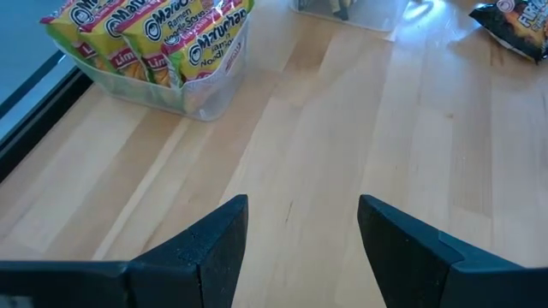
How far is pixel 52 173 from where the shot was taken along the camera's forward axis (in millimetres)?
315

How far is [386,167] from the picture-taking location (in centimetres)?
32.6

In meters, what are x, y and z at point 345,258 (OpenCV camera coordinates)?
(0.069, 0.103, 0.278)

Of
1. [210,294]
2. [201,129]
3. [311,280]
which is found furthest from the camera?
[201,129]

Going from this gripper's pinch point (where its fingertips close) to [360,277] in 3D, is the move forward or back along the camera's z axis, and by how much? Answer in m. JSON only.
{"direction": "forward", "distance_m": 0.160}

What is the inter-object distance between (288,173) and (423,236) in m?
0.251

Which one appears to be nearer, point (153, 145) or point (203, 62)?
point (203, 62)

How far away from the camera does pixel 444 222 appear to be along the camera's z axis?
0.296 metres

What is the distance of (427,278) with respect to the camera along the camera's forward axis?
2.51 inches

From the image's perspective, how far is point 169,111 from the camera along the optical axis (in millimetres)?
358

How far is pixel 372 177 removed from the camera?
32.0 centimetres

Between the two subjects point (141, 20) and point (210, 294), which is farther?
point (141, 20)

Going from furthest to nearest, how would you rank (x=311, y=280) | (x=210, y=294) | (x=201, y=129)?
(x=201, y=129) > (x=311, y=280) > (x=210, y=294)

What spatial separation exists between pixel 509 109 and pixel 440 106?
0.302ft

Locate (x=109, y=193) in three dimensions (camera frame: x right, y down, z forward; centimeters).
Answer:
(-18.5, 4.1, 30.5)

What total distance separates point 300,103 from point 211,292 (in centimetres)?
32.4

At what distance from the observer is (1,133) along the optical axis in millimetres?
314

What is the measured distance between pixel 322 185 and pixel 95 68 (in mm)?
294

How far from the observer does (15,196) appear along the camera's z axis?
0.987 ft

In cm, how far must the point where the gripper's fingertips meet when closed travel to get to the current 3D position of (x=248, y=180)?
21.0

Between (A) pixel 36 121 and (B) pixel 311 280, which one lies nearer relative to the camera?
(B) pixel 311 280

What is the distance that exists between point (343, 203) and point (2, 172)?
38.2cm

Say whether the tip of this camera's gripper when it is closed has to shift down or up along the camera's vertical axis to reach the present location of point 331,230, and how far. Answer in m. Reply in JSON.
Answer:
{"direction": "down", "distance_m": 0.058}

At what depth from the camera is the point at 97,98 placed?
14.43 inches

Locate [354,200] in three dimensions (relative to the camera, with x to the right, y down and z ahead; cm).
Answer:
(8.7, 4.8, 30.6)

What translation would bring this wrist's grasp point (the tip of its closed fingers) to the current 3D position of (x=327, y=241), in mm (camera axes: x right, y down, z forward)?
(43, 68, 176)

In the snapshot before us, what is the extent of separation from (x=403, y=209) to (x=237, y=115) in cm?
22.6
